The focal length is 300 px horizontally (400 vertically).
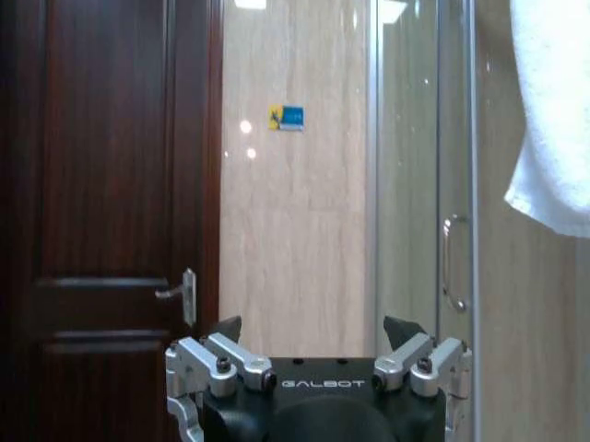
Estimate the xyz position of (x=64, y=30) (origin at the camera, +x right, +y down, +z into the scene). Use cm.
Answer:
(-81.3, -50.1, 103.5)

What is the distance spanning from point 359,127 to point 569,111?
26.64 inches

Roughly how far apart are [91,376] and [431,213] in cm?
115.1

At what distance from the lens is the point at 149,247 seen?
105.3 centimetres

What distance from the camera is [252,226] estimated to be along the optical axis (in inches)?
39.74

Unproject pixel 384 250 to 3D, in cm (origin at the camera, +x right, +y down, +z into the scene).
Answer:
(28.7, 6.8, 99.7)

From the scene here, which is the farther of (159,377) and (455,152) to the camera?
(159,377)

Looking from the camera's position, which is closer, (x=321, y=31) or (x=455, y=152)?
(x=455, y=152)

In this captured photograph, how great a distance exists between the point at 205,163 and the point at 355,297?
61.5 centimetres

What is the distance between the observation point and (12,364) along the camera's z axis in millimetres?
981

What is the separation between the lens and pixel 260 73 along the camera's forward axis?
103.2 cm

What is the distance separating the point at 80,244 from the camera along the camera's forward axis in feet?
3.362

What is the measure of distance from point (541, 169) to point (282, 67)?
2.610 ft

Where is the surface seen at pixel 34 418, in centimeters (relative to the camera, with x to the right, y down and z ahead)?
(-87.8, 48.8, 98.7)

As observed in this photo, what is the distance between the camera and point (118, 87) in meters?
1.053

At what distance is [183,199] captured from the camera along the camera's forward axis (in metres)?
1.068

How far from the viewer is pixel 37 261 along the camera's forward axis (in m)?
1.004

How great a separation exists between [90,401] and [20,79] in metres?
0.852

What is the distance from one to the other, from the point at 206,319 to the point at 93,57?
31.29 inches

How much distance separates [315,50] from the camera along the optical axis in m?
1.061

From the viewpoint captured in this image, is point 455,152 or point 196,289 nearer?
point 455,152
